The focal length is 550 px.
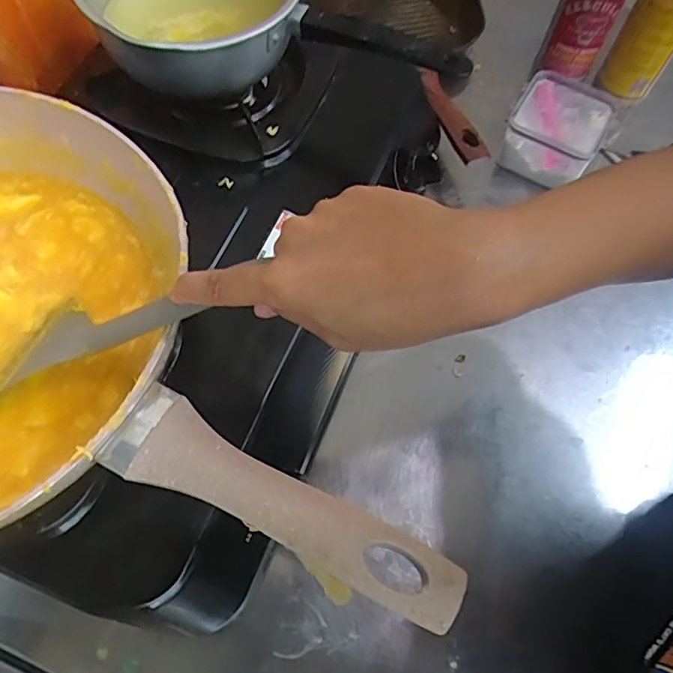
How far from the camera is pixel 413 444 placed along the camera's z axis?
513mm

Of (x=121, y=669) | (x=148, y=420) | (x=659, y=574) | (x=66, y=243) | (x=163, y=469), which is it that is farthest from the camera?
(x=659, y=574)

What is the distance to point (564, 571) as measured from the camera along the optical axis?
479 millimetres

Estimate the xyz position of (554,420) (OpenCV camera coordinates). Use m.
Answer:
(0.210, 0.081, 0.528)

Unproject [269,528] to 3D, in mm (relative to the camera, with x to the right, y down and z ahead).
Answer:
(-32, 92, 262)

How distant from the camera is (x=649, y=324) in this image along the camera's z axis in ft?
1.910

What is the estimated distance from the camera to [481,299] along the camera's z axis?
0.214 metres

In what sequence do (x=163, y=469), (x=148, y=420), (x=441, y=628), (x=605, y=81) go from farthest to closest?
(x=605, y=81)
(x=148, y=420)
(x=163, y=469)
(x=441, y=628)

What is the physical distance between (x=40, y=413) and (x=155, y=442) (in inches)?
4.17

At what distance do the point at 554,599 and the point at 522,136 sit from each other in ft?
1.543

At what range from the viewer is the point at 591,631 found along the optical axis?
458 millimetres

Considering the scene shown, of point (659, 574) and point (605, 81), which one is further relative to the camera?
point (605, 81)

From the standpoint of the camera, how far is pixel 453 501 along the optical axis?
496mm

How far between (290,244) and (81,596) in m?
0.289

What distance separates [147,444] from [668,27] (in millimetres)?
714

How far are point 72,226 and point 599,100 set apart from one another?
568 mm

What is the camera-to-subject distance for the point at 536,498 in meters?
0.497

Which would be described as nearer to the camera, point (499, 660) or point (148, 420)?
point (148, 420)

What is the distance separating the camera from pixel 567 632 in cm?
45.9

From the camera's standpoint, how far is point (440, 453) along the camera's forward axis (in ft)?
1.681

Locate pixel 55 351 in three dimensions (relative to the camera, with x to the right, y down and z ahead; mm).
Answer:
(-164, 9, 320)

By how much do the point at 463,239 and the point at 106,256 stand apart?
0.277 metres

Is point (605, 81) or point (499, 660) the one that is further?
point (605, 81)
